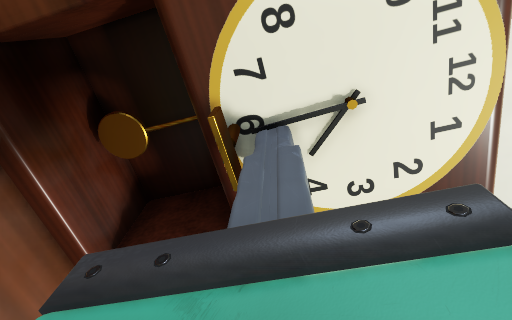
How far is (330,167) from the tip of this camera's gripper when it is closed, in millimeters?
41

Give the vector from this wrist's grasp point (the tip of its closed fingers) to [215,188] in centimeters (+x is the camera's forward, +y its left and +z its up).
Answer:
(12.8, 5.8, -4.1)

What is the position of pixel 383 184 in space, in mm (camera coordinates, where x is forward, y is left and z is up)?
(196, -88, -17)

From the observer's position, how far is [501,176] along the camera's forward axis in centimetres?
38.3

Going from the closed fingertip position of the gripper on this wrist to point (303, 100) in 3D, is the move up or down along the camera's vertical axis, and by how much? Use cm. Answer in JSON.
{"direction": "up", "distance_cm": 2.6}

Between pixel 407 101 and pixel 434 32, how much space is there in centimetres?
3.8

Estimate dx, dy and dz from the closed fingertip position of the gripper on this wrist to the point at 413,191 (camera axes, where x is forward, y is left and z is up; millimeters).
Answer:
(12, -96, -32)

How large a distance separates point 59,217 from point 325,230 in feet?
0.727

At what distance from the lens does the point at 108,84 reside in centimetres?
27.4

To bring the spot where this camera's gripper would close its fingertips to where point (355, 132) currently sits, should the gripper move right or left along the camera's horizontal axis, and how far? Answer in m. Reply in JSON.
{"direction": "right", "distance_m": 0.050}

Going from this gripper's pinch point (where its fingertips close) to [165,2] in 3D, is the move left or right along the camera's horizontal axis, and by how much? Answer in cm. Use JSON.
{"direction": "left", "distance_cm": 6.3}

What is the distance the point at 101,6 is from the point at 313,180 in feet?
0.576

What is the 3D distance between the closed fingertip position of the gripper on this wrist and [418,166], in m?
0.095

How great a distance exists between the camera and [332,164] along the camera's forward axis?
7.55 inches

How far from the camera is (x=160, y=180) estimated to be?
318 mm

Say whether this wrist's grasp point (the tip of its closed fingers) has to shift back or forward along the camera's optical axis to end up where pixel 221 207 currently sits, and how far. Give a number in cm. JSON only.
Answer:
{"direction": "forward", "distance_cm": 9.1}

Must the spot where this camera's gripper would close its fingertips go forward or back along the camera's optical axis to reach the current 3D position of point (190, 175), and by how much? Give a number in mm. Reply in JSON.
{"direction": "forward", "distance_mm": 128}

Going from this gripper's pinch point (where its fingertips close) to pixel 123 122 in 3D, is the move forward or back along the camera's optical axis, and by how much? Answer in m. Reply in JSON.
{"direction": "forward", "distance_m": 0.059}

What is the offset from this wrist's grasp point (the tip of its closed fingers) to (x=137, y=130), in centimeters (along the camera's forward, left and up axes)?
(6.1, 11.5, 1.5)

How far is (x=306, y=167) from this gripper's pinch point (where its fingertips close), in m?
0.028
